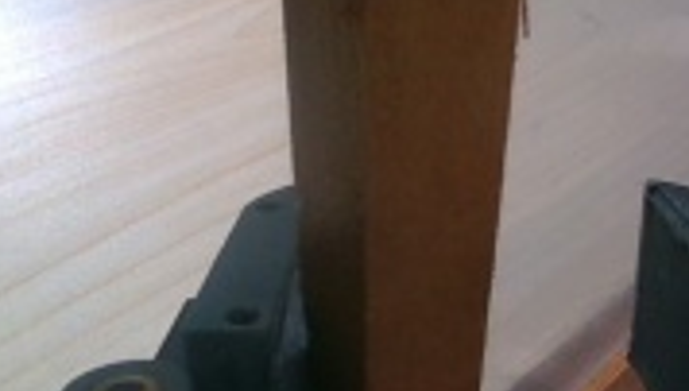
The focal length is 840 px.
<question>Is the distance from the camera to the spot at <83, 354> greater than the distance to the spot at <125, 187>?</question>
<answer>Nope</answer>
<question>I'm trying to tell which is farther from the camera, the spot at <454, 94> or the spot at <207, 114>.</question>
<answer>The spot at <207, 114></answer>
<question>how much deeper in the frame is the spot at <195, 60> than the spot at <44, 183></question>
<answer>4.8 centimetres</answer>
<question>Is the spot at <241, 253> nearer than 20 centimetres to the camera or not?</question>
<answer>Yep</answer>
